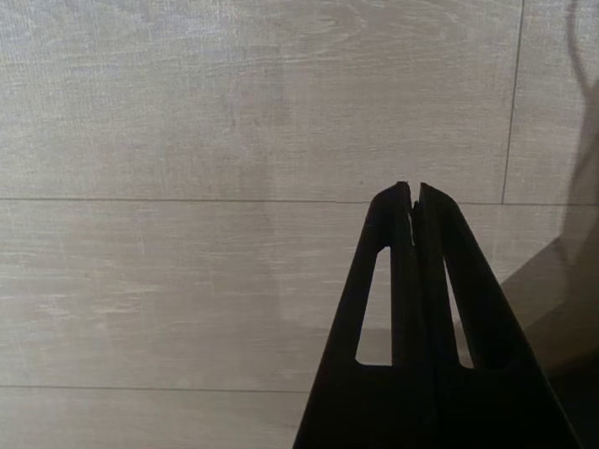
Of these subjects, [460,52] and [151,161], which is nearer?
[460,52]

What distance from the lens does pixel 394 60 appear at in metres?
0.40

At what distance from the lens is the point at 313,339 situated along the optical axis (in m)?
0.51

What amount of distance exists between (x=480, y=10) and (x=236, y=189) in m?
0.23

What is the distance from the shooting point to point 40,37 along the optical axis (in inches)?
17.11

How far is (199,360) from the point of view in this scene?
0.53 metres

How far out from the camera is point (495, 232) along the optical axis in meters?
0.45

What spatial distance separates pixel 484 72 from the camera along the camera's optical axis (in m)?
0.40

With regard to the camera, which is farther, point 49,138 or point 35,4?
point 49,138

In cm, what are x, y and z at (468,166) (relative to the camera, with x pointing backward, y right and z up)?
(-42.7, 13.6, 4.6)

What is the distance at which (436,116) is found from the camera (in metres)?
0.41

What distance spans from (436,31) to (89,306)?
386 millimetres

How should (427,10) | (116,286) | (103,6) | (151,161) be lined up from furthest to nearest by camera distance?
(116,286), (151,161), (103,6), (427,10)

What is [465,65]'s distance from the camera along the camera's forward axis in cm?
39.7

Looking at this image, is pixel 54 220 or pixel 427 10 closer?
pixel 427 10

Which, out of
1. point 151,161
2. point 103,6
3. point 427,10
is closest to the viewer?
point 427,10

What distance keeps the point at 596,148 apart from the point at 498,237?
104 mm

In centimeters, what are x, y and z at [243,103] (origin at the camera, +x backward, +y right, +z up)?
(-43.2, -4.1, 9.4)

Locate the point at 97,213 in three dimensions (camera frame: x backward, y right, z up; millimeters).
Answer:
(-487, -168, 10)

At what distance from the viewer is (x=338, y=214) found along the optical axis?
0.46 metres

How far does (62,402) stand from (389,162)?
1.330 feet

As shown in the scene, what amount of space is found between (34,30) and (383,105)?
0.27 m

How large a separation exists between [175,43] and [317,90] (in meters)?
0.11
